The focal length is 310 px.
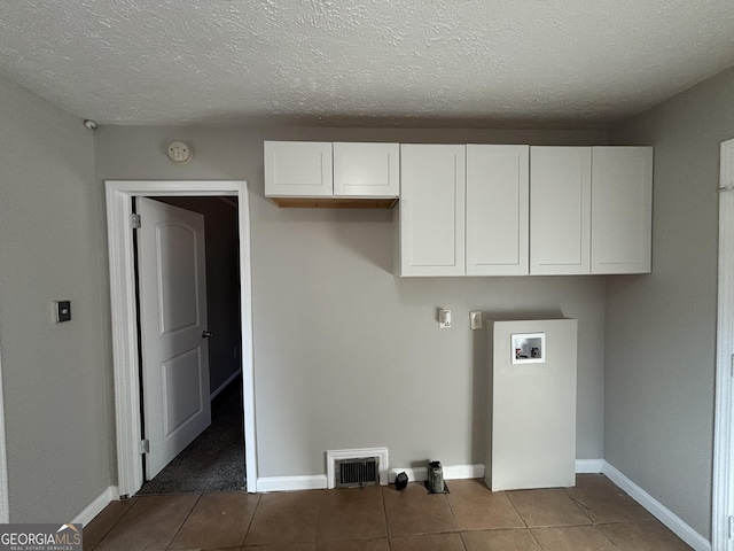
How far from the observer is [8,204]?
146cm

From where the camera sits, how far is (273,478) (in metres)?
2.07

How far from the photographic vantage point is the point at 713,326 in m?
1.53

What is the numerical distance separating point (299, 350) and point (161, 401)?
1.15 meters

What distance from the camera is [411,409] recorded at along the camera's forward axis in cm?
212

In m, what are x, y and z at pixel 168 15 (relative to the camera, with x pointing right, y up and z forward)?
(-0.70, 0.92, 1.10)

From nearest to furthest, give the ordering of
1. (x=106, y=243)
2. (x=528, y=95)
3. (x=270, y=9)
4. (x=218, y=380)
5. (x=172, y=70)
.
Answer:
(x=270, y=9) → (x=172, y=70) → (x=528, y=95) → (x=106, y=243) → (x=218, y=380)

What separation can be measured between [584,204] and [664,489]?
1697mm

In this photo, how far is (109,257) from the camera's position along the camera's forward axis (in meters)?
1.98

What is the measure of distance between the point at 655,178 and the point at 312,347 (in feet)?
7.61

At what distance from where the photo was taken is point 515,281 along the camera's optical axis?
6.98ft

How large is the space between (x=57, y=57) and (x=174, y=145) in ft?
2.08

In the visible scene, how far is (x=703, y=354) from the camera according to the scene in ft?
5.16

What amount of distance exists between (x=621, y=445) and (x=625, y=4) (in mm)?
2432

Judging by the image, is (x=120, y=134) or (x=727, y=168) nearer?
(x=727, y=168)

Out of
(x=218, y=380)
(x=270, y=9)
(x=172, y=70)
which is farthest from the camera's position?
(x=218, y=380)

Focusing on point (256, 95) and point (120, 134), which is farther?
point (120, 134)

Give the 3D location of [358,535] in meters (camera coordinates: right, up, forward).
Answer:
(-0.05, -1.44, 1.72)

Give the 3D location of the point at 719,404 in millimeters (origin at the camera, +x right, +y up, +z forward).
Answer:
(1713, -627, 1509)

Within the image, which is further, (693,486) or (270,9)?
(693,486)

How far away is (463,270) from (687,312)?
1.17m

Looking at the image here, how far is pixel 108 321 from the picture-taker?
201 centimetres

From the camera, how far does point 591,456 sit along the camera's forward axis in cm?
222
